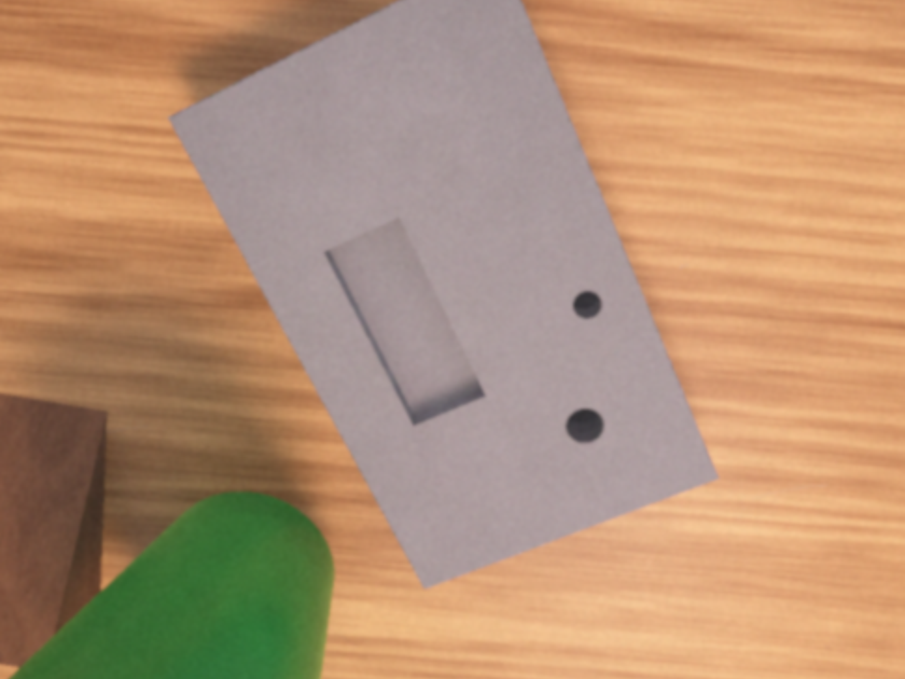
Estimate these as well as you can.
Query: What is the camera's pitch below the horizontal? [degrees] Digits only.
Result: 71
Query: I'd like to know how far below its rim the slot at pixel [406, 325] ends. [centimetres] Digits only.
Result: 0.6
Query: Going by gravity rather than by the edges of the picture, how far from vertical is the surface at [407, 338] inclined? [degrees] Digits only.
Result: 90
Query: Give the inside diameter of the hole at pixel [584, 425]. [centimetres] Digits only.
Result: 1.1
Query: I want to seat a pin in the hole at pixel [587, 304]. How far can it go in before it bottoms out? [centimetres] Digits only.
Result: 1.0
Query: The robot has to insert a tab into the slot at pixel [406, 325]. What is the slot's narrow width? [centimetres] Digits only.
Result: 2.3
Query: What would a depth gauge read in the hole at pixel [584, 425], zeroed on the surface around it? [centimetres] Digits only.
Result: 1.6
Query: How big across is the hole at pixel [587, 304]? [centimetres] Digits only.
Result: 0.8
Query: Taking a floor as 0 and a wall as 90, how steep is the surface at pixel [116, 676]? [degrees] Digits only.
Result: 83
